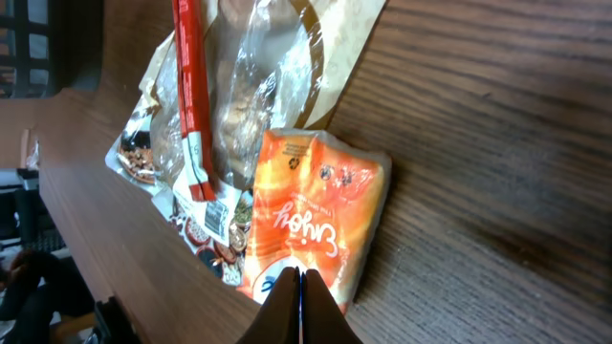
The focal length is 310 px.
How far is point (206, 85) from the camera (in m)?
0.156
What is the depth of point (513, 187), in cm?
9.9
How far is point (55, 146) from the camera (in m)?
0.497
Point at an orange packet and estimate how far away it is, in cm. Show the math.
Location: (321, 180)
Endpoints: (253, 211), (374, 229)
Size in the image = √((374 - 253)² + (229 - 211)²) = 122 px
True size ≈ 4.6 cm
Depth = focal length × true size / size in the image = 310 × 4.6 / 122 = 11.7 cm
